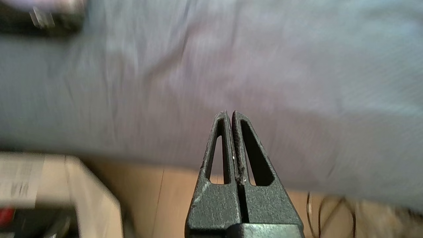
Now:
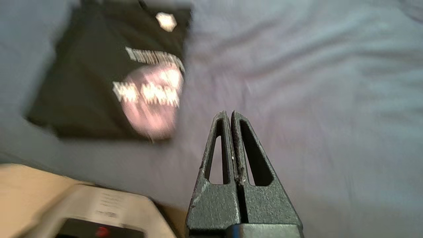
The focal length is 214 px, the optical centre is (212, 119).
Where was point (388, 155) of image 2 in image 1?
[362, 56]
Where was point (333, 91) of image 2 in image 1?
out of view
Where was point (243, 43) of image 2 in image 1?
out of view
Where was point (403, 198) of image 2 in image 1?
[378, 101]
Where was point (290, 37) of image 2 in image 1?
out of view
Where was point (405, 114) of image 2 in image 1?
[376, 12]
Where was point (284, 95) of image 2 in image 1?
out of view
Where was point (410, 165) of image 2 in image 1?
[383, 65]
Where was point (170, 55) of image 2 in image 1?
out of view
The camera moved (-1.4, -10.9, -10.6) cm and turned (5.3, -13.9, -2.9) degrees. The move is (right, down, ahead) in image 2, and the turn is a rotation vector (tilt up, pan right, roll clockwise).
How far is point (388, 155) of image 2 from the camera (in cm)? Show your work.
Same point in image 1: (362, 56)
Lens distortion: small
Corrected for the turn = (362, 56) rotated by (-5.3, 13.9, 2.9) degrees = (455, 75)
Shift in y = 75 - 155 = -80 px
Pixels from centre = 75 - 119 = -44 px
Depth = (focal length × move down - pixels from centre × move ahead) / shift = (214 × (-10.9) - (-44) × (-10.6)) / (-80) = (-2332.6 - 466.4) / (-80) = -2799 / (-80) = 35.0 cm
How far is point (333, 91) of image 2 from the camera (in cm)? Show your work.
Same point in image 1: out of view, so can't triangulate
Depth by eye ≈ 38.1 cm
